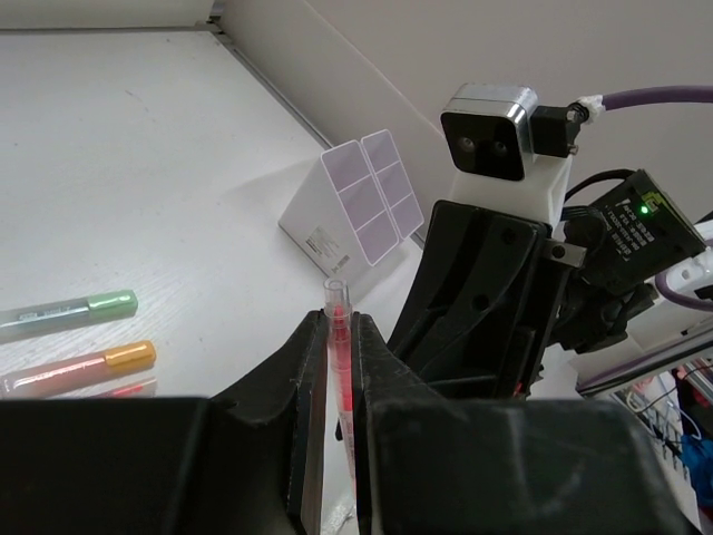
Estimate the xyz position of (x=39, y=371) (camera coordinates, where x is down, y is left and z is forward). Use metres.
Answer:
(0.081, 0.266, 0.358)

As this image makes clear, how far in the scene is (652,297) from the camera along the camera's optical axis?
31.8 centimetres

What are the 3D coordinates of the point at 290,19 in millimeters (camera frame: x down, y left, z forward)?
(-468, 128, 797)

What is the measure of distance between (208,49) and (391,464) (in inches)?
34.77

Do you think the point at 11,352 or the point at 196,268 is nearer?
the point at 11,352

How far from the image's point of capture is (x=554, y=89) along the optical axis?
0.655 meters

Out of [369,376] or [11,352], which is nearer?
[369,376]

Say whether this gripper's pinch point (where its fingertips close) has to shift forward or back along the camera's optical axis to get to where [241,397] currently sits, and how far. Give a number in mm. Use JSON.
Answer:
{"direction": "back", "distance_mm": 72}

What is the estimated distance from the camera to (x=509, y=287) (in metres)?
0.206

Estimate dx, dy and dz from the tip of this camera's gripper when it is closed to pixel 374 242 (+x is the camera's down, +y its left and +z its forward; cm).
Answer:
(-6.2, -2.8, 48.4)

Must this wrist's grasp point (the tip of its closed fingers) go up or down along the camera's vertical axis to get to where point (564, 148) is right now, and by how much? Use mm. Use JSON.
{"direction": "up", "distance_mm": 74}

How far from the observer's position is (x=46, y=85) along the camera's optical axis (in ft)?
1.727

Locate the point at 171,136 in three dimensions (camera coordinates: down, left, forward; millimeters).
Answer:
(-190, 261, 600)

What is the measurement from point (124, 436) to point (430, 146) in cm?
80.4

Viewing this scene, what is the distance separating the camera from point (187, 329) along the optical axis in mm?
462

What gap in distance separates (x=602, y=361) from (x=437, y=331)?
76.3 centimetres

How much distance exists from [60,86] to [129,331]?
345 millimetres

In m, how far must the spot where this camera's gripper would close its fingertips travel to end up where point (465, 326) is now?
0.068

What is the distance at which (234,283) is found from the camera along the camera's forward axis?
1.733ft

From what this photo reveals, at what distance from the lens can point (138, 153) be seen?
55.2 cm

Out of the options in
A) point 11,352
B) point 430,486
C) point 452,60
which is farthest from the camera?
point 452,60

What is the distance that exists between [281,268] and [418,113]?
0.391 metres

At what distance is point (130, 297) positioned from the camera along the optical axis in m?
0.432

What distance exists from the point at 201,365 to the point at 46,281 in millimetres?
164

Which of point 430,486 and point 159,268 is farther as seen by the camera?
point 159,268

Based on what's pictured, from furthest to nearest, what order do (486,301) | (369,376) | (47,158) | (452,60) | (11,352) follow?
(452,60), (47,158), (11,352), (486,301), (369,376)

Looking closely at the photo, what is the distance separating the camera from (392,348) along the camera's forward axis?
0.645 feet
